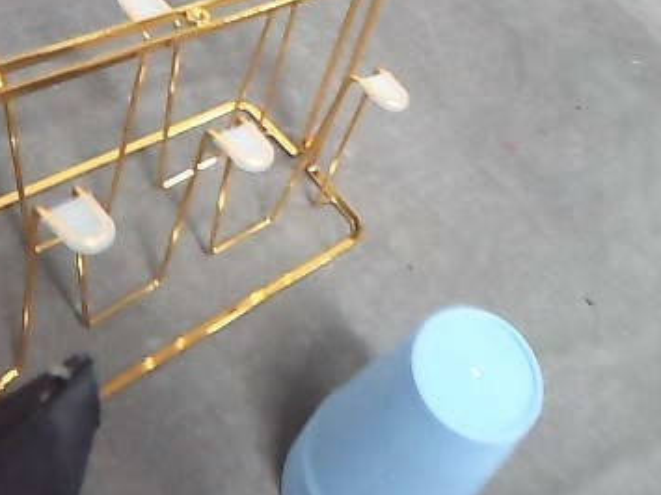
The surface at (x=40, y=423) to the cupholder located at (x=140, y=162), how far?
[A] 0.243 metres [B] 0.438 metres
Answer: B
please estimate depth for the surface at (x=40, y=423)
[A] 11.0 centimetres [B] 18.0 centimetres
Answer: A
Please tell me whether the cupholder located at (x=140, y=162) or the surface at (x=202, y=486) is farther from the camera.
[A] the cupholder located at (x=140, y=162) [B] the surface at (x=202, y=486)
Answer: A
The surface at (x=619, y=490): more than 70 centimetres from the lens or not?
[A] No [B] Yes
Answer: A
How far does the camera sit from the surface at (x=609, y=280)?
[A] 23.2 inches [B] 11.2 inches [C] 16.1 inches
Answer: A
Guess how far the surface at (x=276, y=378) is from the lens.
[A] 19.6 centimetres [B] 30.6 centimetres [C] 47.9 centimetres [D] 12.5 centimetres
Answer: C
